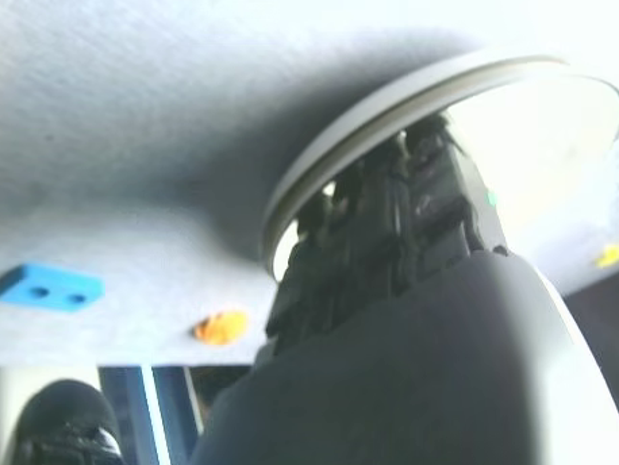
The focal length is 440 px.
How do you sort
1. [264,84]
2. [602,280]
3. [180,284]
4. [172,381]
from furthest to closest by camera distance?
[602,280]
[172,381]
[180,284]
[264,84]

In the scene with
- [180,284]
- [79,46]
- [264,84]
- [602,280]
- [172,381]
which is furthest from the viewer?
[602,280]

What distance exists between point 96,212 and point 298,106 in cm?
9.9

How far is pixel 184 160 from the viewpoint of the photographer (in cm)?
18.9

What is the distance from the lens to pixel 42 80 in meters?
0.137

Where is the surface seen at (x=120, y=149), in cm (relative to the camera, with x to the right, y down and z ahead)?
(-7.2, -3.1, 17.1)

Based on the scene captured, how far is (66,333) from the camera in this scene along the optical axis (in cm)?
27.7

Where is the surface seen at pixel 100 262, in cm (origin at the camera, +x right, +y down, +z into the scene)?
(-10.7, 1.6, 22.8)

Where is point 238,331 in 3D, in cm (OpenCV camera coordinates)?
(-5.8, 8.1, 35.9)

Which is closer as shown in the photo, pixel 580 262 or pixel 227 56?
pixel 227 56

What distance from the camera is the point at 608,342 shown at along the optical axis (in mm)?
818

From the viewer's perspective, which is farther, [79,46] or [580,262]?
[580,262]

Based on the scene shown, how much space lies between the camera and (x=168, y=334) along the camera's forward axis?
1.114 feet

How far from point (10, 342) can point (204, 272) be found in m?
0.121

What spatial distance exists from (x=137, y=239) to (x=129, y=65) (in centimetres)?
10.1

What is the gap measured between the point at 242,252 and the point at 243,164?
82 millimetres

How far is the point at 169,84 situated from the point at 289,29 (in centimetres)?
4.5

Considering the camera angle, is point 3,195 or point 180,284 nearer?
point 3,195

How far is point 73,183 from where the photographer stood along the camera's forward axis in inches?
6.91

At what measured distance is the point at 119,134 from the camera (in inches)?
6.50

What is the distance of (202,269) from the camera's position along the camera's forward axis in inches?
10.77

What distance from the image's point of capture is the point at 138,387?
1.982 ft

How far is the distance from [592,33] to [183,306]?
28.4cm
